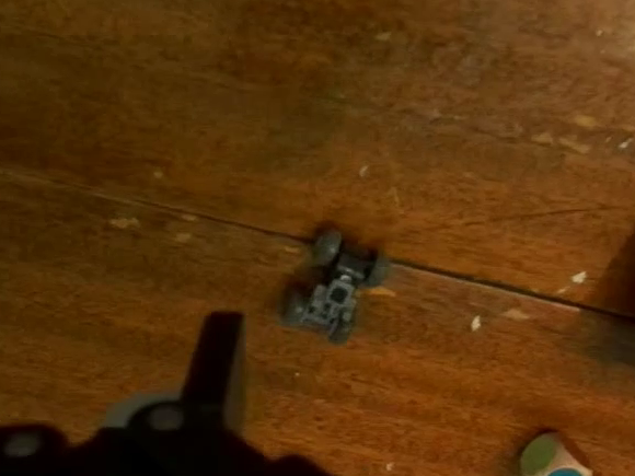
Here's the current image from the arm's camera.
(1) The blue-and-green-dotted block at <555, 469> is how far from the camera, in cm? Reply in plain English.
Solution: Relative to the camera, the blue-and-green-dotted block at <555, 469> sits at a depth of 30.0 cm.
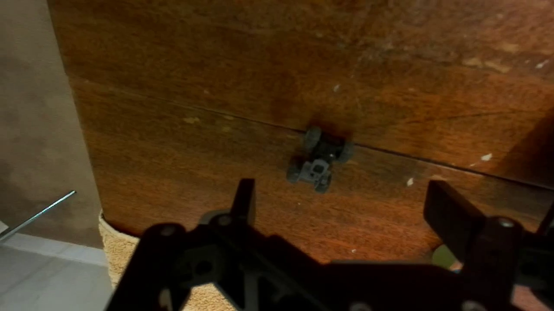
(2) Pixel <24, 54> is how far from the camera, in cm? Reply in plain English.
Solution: Relative to the camera, pixel <24, 54> sits at a depth of 106.8 cm.
